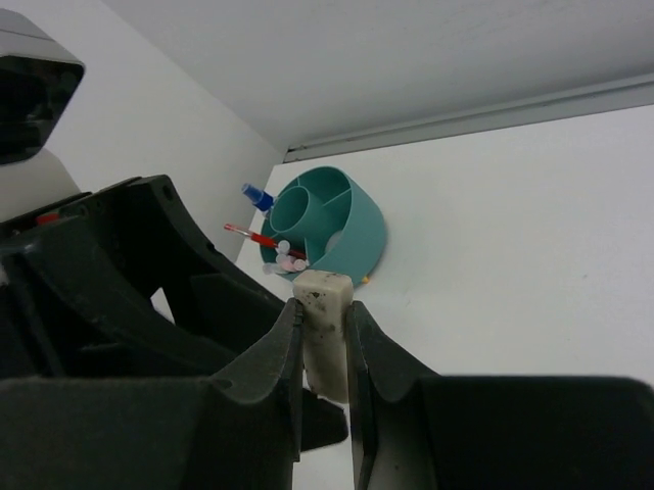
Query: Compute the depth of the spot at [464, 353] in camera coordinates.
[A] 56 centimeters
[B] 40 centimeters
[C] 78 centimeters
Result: B
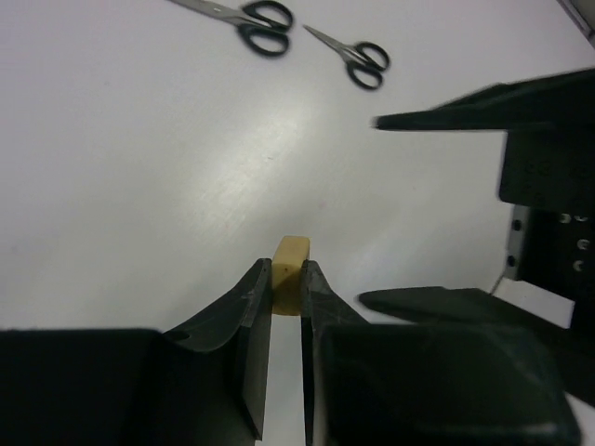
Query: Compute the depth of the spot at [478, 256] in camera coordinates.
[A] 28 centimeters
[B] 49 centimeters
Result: B
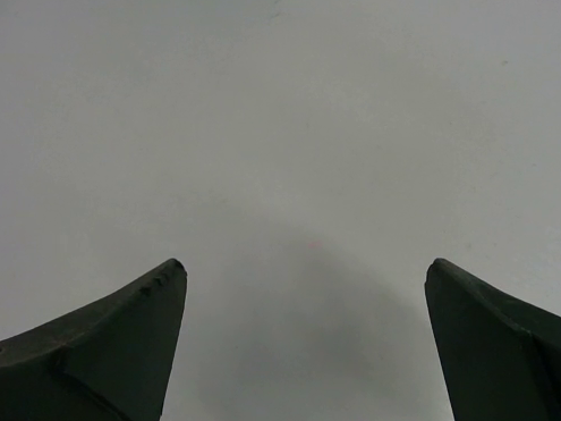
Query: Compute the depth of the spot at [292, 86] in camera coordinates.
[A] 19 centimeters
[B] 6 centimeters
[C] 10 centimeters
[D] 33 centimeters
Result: D
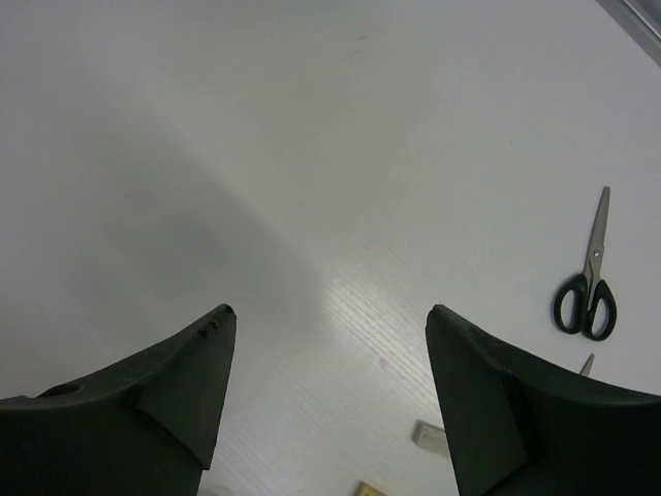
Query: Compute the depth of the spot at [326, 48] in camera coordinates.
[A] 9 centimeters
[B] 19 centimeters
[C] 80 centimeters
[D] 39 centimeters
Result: D
